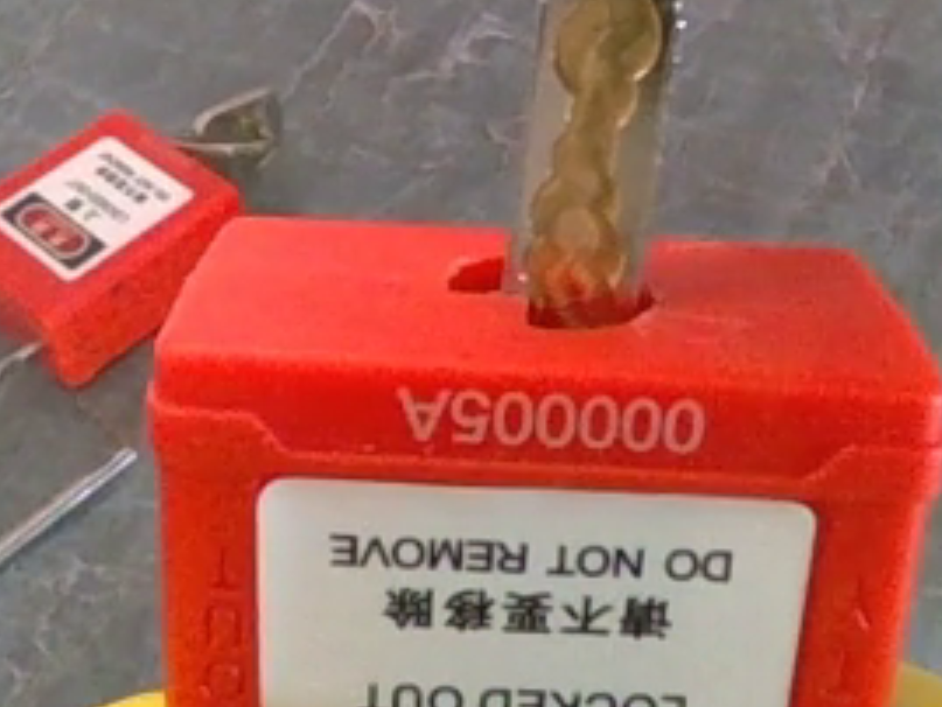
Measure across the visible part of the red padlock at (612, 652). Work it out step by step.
True size ~ 3.6 cm
Endpoints: (164, 629), (895, 668)
Size in the image = sqrt((895 - 164)**2 + (668 - 629)**2) = 732 px
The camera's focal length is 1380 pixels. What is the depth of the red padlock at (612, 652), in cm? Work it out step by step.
Depth = focal length * true size / size in the image = 1380 * 3.6 / 732 = 6.8 cm
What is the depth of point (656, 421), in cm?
6.5
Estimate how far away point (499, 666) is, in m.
0.068
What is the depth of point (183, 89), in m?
0.318
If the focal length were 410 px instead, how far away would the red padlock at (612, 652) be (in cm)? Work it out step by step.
Depth = focal length * true size / size in the image = 410 * 3.6 / 732 = 2.0 cm
